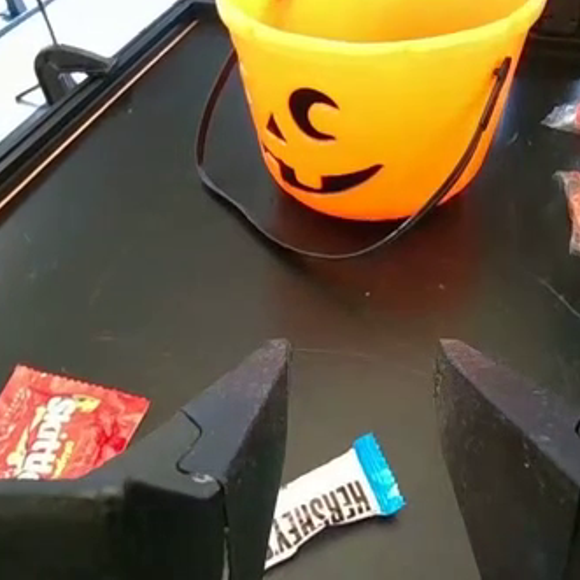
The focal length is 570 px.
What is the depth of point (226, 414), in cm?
7.4
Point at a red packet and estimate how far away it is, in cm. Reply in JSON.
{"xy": [62, 424], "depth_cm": 27.7}
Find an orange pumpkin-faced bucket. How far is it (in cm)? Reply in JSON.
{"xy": [377, 30], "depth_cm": 39.8}
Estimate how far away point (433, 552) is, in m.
0.238
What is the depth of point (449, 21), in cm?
37.2
